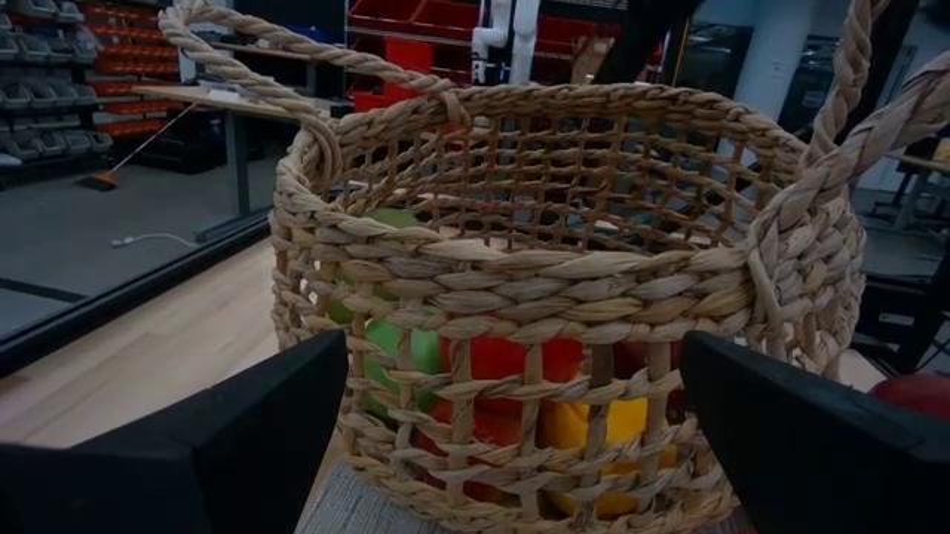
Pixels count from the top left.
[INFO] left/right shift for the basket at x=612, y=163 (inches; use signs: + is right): +3.6
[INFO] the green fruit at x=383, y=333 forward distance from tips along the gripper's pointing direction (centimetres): 7.3
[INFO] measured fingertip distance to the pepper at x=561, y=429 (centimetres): 8.1
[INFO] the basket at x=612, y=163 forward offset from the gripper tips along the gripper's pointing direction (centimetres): 27.7
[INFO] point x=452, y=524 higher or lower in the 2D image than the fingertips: lower
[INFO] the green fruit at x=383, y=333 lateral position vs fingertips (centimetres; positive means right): -4.8
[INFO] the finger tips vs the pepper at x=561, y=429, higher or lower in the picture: higher
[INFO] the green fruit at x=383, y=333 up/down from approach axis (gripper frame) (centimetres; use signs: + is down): +3.2
